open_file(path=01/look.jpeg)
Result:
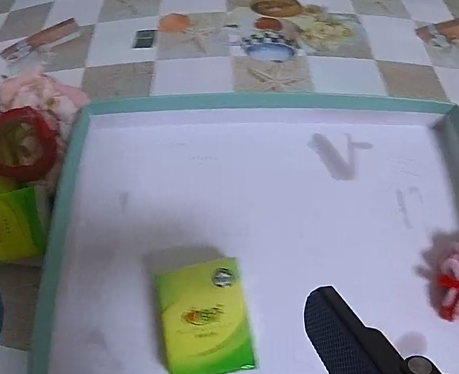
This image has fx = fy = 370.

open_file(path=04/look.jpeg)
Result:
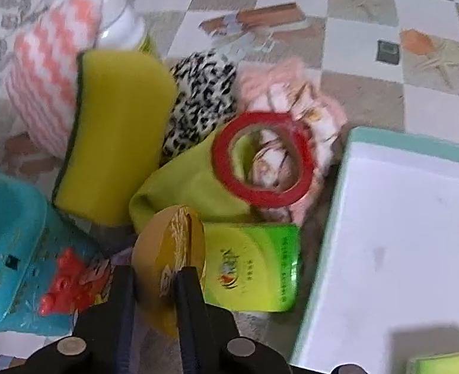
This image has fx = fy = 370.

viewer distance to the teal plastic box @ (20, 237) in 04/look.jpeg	14.7 centimetres
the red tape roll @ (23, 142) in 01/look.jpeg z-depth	23.5 centimetres
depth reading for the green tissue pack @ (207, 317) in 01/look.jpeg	18.3 centimetres
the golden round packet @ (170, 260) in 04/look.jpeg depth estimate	12.5 centimetres
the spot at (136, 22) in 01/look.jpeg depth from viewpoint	32.1 centimetres
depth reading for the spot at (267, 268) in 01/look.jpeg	22.0 centimetres
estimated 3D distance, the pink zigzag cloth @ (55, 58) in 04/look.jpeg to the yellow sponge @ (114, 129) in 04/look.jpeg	6.6 centimetres
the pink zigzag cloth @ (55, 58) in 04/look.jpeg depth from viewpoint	18.8 centimetres
